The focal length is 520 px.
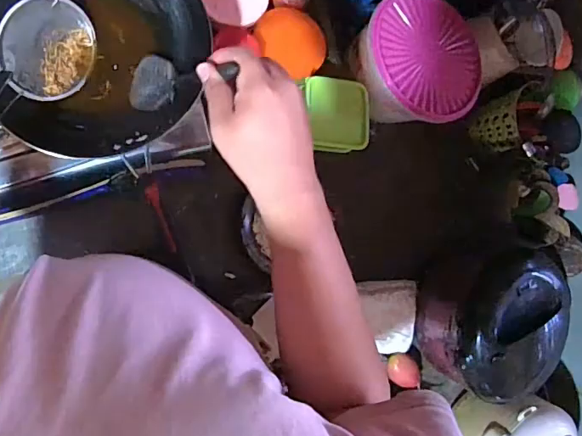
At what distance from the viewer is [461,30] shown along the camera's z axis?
0.812 meters

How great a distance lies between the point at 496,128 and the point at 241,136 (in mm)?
680

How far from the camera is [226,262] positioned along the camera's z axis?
0.916m

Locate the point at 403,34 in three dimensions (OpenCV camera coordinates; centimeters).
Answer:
(19.8, -28.1, 78.7)

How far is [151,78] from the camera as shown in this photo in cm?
69.6

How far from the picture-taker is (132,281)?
1.385ft

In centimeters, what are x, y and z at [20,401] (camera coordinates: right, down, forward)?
(-15.4, 11.1, 26.4)

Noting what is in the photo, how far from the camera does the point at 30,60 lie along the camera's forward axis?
0.622 metres

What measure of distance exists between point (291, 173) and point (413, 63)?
45.7 centimetres

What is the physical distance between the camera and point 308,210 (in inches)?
17.71

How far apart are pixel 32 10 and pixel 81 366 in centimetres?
53.6

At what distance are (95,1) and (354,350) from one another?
1.913ft

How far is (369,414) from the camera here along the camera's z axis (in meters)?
0.429

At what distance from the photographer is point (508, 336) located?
2.580ft

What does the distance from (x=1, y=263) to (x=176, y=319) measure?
579 millimetres

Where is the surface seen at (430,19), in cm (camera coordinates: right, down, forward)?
(25.3, -31.3, 80.1)

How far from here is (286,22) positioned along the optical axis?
0.836 m
